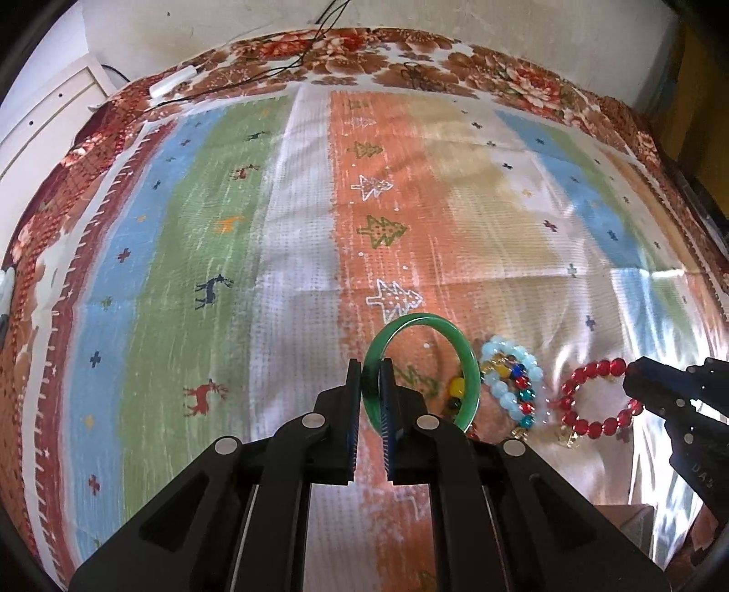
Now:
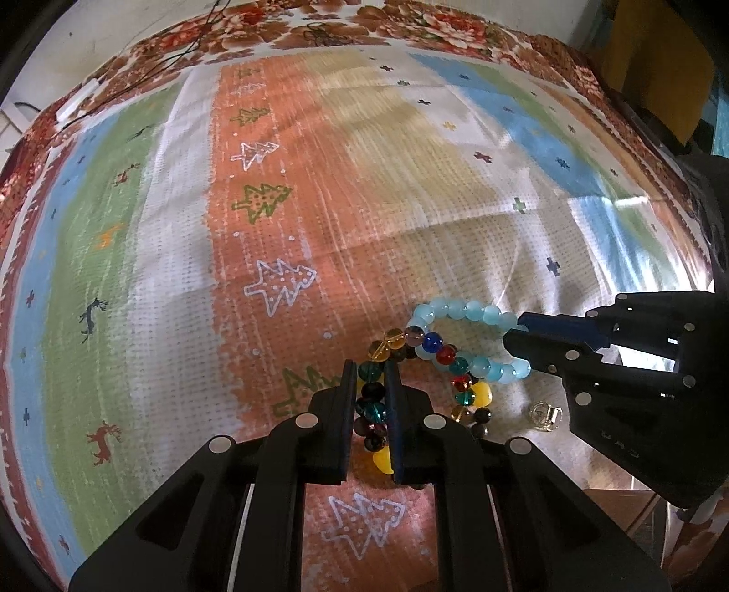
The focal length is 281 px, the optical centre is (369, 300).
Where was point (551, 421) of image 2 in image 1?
[573, 440]
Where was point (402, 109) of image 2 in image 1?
[491, 171]
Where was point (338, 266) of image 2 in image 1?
[438, 296]
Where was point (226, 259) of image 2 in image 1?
[351, 272]
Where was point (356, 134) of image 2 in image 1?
[455, 189]
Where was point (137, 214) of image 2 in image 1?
[261, 213]
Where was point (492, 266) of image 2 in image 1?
[546, 315]
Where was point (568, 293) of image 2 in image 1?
[598, 345]
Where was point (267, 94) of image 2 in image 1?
[378, 132]
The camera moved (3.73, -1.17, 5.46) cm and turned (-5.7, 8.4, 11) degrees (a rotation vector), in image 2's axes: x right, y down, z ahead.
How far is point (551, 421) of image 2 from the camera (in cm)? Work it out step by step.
Match in image 1: (573, 440)
Lens distortion: too large to triangulate
Depth ≈ 13.1 cm
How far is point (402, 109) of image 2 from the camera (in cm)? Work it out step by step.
Match in image 1: (491, 171)
Lens distortion: too large to triangulate
Depth ≈ 24.3 cm
